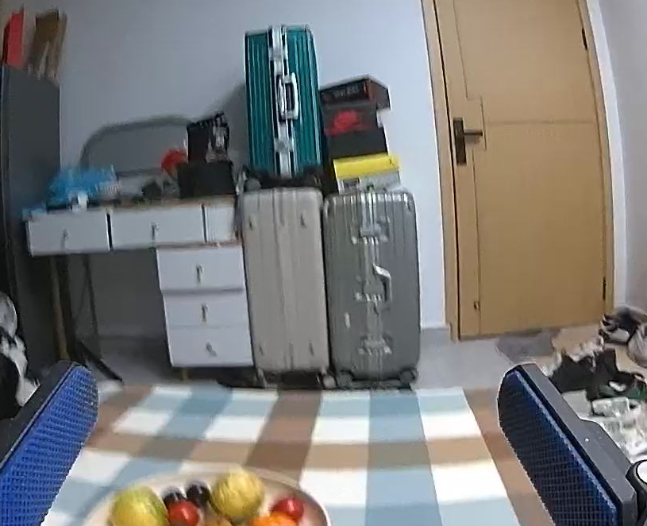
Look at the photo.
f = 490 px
Input: From where this photo was taken, how far away is the spot at pixel (176, 176)? Answer in a sentence.
Output: Looking through the camera, the spot at pixel (176, 176) is about 1.96 meters away.
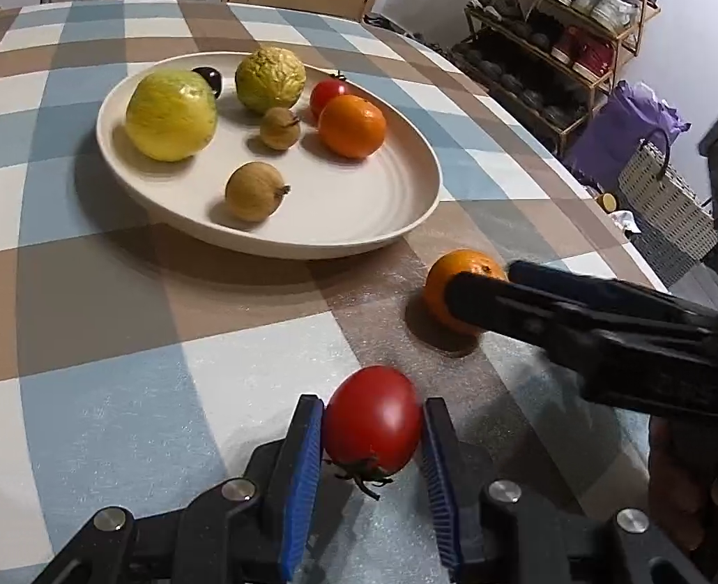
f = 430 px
Input: From where this photo was taken, how far away is the spot at pixel (647, 485)? Answer in a sentence.
Output: Looking through the camera, the spot at pixel (647, 485) is about 0.18 meters away.
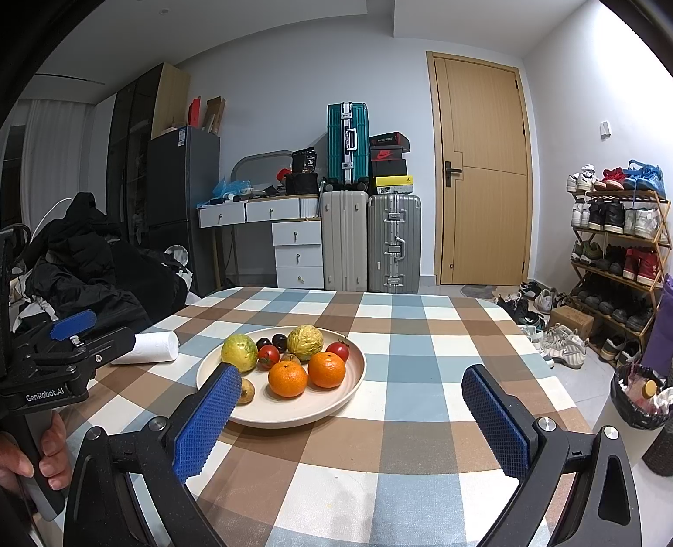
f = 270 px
Input: From where this photo was taken, how far away is the spot at pixel (211, 244)? Answer in a sentence.
Output: Looking through the camera, the spot at pixel (211, 244) is about 2.18 meters away.
